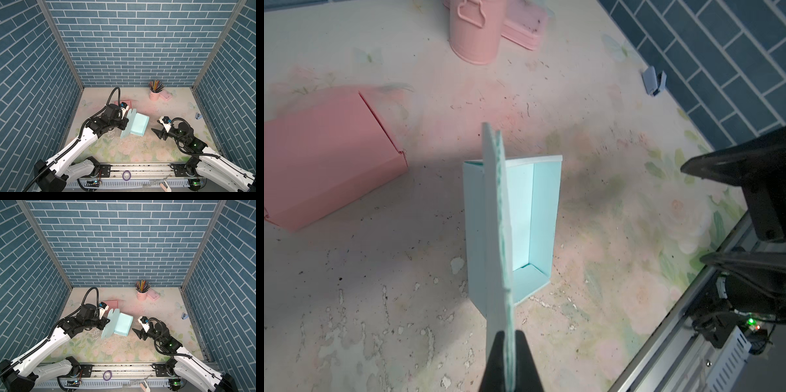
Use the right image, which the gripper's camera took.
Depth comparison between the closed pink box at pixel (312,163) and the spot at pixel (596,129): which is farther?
The spot at pixel (596,129).
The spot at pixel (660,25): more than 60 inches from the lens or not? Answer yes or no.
No.
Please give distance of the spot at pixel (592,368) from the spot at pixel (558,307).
~3.5 inches.
